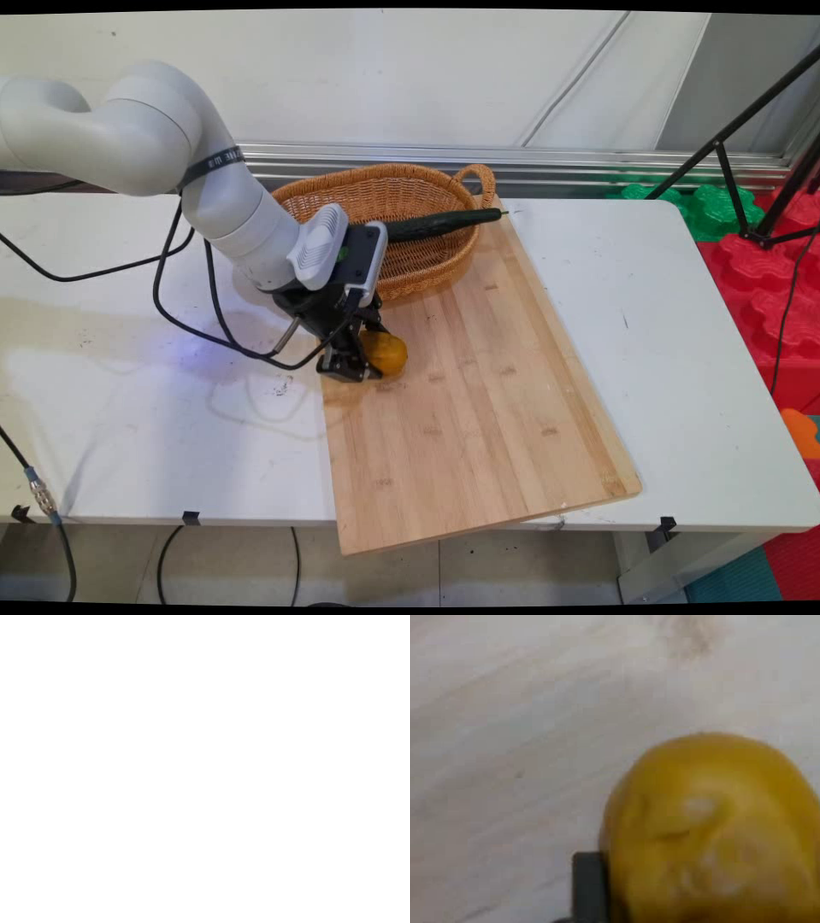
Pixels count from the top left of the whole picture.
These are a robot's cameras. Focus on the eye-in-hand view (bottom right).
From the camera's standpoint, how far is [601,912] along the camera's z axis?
15.3cm

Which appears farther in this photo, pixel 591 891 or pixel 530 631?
pixel 530 631

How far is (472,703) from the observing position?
25.2cm

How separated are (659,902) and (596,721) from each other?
0.325 ft

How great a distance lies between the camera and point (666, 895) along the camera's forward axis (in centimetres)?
15.7

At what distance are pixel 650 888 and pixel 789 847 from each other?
26 millimetres

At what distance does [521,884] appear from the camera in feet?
0.804

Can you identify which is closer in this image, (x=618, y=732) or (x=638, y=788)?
(x=638, y=788)

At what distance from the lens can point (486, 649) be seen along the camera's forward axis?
254mm

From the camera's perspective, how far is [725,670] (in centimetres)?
24.4

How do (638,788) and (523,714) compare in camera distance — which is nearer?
(638,788)

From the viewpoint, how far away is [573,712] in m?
0.248

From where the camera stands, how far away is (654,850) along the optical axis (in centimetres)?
16.2

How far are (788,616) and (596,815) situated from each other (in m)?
0.078

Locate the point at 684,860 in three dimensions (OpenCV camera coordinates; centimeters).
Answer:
(1.3, 1.7, 15.8)

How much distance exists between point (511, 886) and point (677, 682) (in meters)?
0.076

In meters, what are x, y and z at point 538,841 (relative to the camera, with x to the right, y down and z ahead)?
(-0.022, 0.021, 0.246)

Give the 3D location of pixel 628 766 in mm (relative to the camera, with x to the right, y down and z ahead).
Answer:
(4, -1, 244)

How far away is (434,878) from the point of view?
24.8cm

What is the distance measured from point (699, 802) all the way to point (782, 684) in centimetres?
9.1

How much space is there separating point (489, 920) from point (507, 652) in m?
0.080
